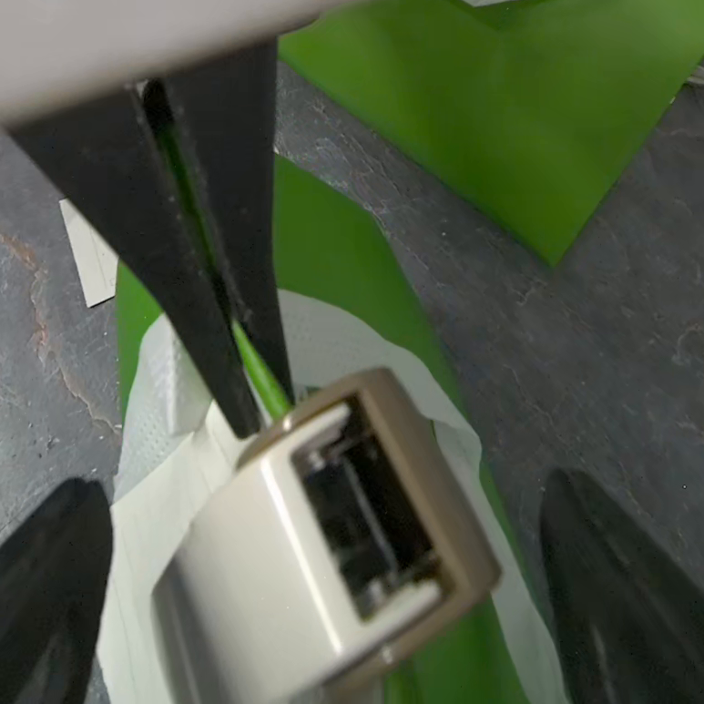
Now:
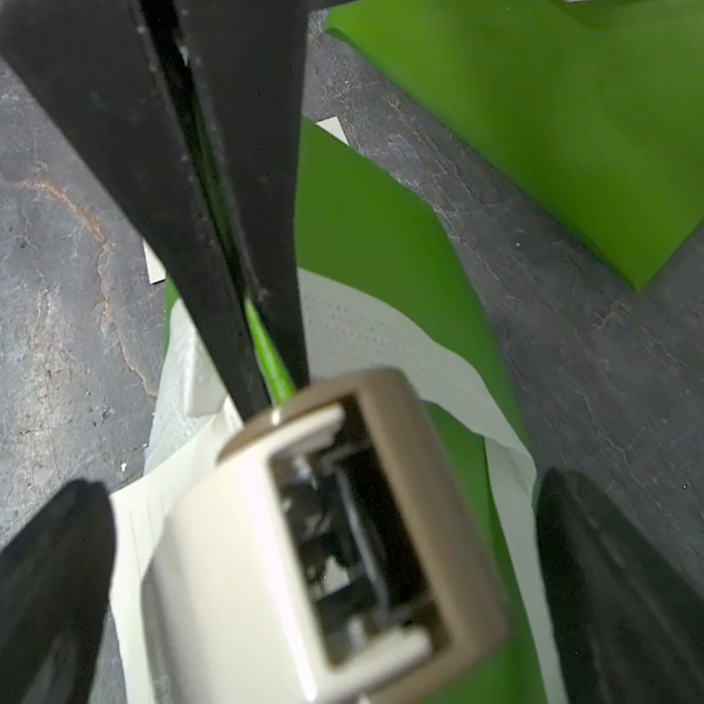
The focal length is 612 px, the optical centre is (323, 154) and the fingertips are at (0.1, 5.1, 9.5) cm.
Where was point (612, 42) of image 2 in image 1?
[516, 41]
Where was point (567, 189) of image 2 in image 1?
[486, 179]
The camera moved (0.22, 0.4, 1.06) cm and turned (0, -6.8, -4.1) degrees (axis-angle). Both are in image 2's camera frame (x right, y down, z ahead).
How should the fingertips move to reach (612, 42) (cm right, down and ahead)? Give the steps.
Same point in image 1: (516, 41)
Lens distortion: small, but non-square pixels can throw off triangulation
Depth ≈ 28.5 cm
Right of the camera ≈ 13.5 cm
Down from the camera ≈ -4.9 cm
From the fingertips = (right, down, depth) - fingertips = (13.5, -4.9, 28.5) - (0.1, 5.1, 9.5) = (13.4, -10.0, 19.0) cm
Between the fingers? no
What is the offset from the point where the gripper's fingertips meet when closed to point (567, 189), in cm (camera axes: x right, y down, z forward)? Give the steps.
Same point in image 1: (486, 179)
Lens distortion: small
Corrected for the turn = (486, 179) rotated by (0, 6.8, 4.1) degrees = (564, 195)
Parallax in y = 195 - 189 = 6 px, too small to triangulate
Depth ≈ 31.9 cm
Right of the camera = (x - centre x) × depth / focal length = (567 - 323) × 31.9 / 612 = 12.7 cm
Down from the camera = (y - centre y) × depth / focal length = (189 - 154) × 31.9 / 612 = 1.8 cm
From the fingertips = (right, down, depth) - fingertips = (12.7, 1.8, 31.9) - (0.1, 5.1, 9.5) = (12.6, -3.3, 22.4) cm
Between the fingers? no
